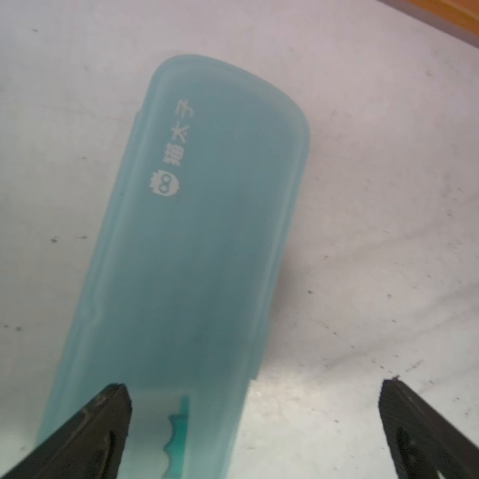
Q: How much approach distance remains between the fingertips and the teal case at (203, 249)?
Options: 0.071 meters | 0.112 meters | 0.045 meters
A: 0.045 meters
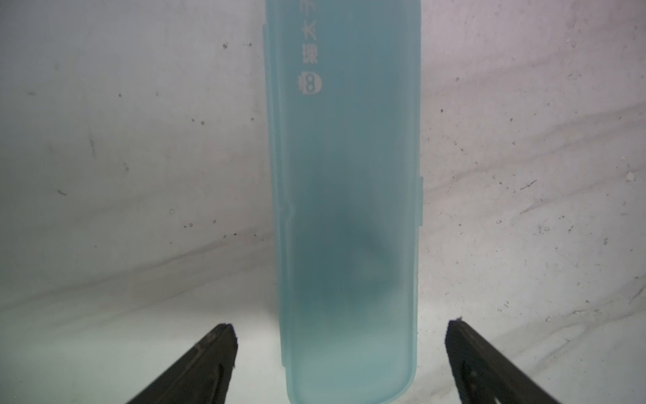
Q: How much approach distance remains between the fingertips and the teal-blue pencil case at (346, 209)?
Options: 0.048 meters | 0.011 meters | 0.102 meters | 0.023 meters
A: 0.048 meters
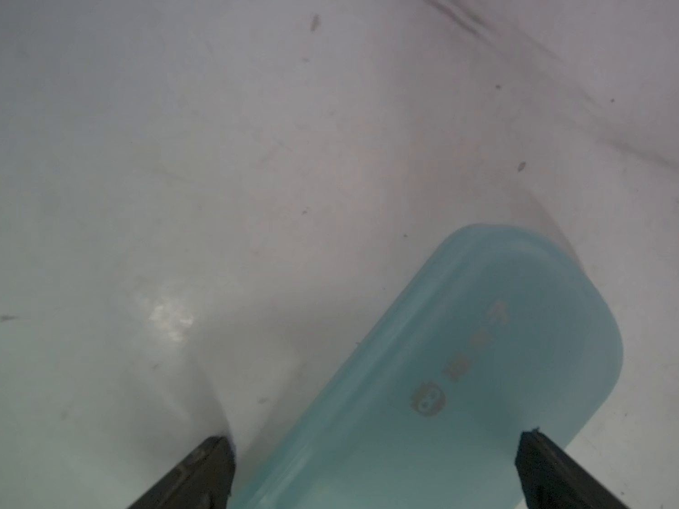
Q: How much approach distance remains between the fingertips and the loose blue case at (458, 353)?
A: 0.018 meters
